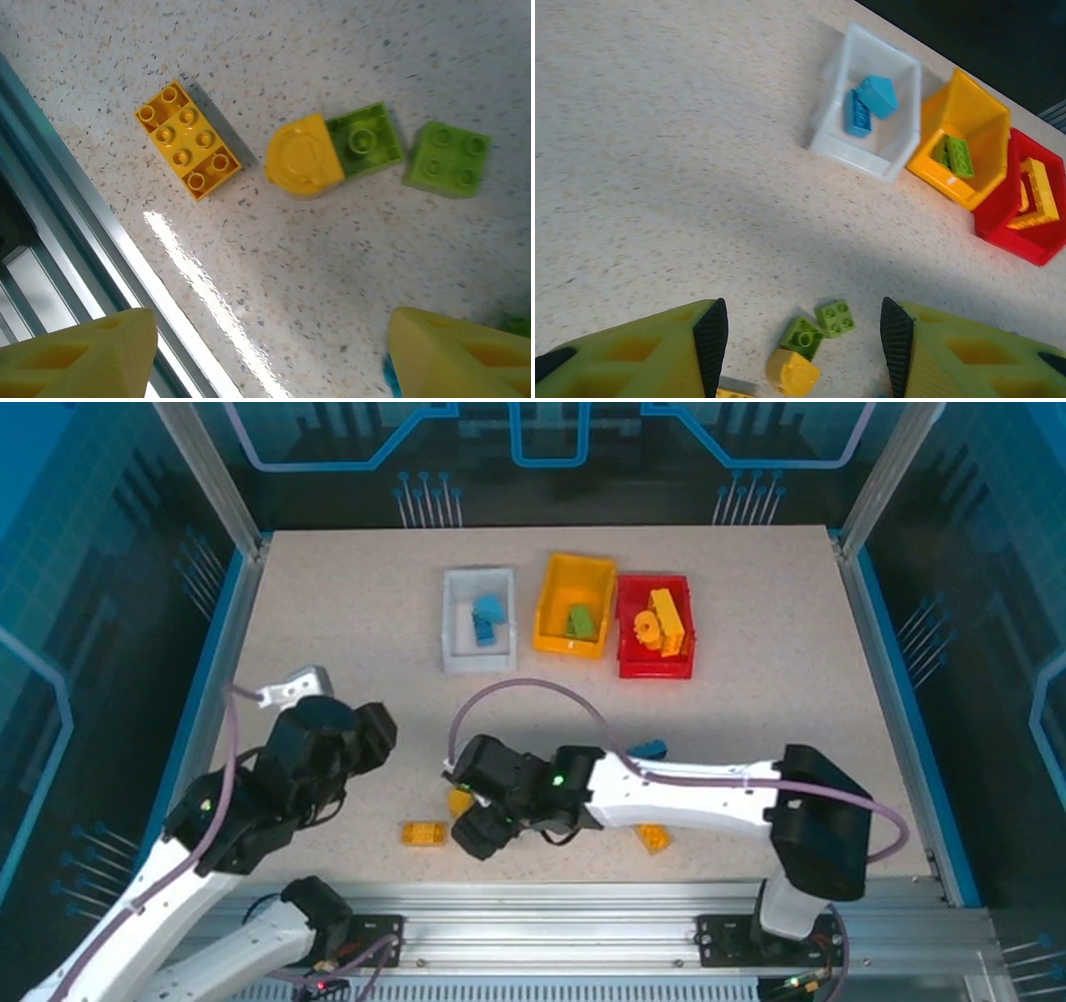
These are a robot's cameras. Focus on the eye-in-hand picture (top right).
Relative to the gripper's current aim, how far over and up or down is the rounded yellow brick seen at (794, 372)? Answer: Left by 0.3 inches / down by 7.2 inches
Looking at this photo, what's the depth of the rounded yellow brick seen at (794, 372)? Answer: 10.8 inches
What's the forward offset of the white bin seen at (854, 154) from the fingertips along the tool axis? Answer: 12.1 inches
